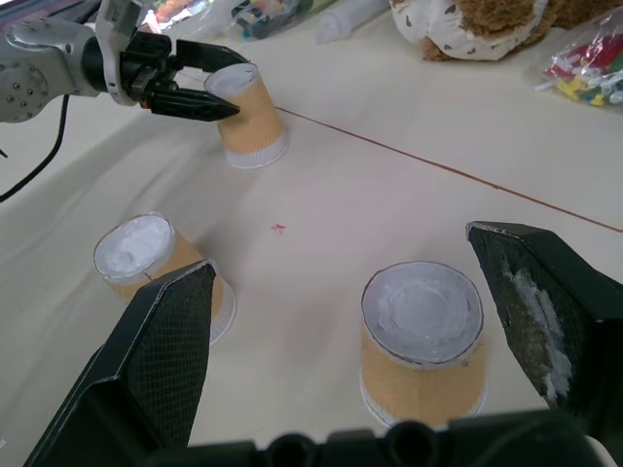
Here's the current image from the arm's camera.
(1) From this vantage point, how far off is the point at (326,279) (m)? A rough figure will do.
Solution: Estimated at 0.29 m.
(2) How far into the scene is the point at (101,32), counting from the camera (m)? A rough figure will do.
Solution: It's about 0.29 m away.
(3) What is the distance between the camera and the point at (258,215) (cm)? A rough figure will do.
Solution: Depth: 34 cm.
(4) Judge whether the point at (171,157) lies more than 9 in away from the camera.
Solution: Yes
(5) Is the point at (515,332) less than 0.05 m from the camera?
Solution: No
